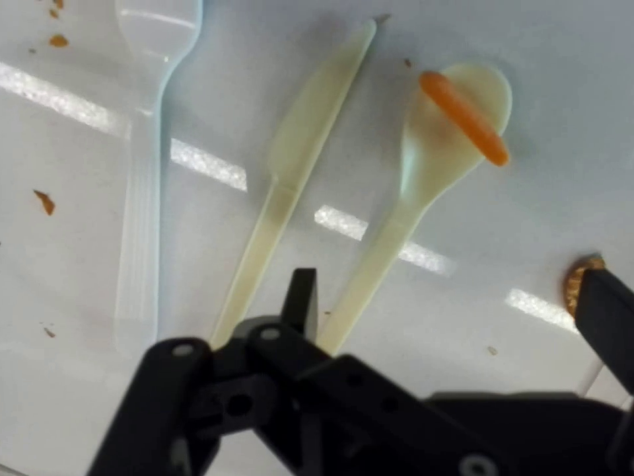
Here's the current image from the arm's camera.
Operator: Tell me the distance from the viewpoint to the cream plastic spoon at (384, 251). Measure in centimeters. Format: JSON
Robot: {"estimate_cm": 19.8}
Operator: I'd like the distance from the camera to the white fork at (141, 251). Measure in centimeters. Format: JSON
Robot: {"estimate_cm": 19.5}
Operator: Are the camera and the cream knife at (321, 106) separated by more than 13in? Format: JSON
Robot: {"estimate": false}
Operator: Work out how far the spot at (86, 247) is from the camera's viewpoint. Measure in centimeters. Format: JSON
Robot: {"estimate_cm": 19.6}
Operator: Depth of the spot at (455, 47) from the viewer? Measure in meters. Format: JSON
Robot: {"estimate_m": 0.169}
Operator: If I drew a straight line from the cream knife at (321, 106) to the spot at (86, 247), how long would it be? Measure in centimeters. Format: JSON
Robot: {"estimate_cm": 10.6}
